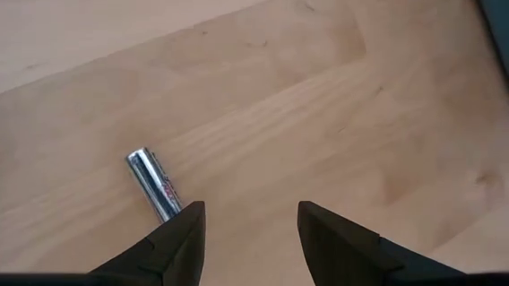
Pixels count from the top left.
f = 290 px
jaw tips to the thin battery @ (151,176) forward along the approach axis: 2.9 cm
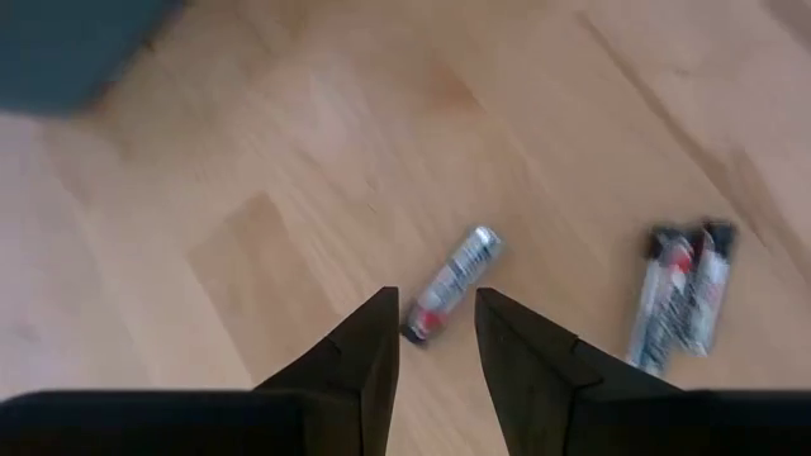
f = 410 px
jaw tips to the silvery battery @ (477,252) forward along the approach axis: 4.0 cm
